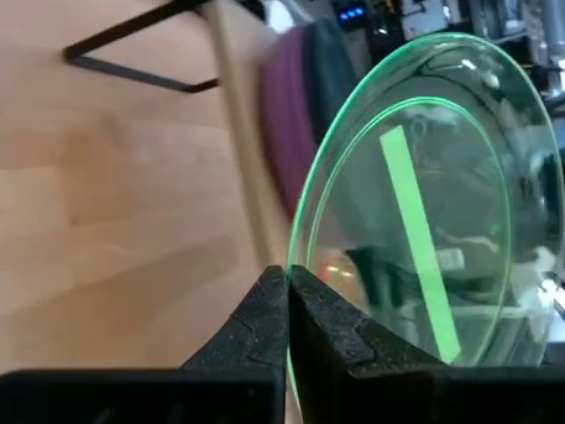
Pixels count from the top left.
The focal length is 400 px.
In this picture, how far from the camera is the point at (293, 331) (inches)? Number only.
Answer:
3.4
From where this photo was taken, how far away is the point at (167, 32) (inches)? Number only.
Answer:
16.9
camera to the point at (188, 240) longer than camera to the point at (144, 247)?
Answer:
yes
distance camera the point at (234, 30)
Use inches. Number only.
Answer:
10.6
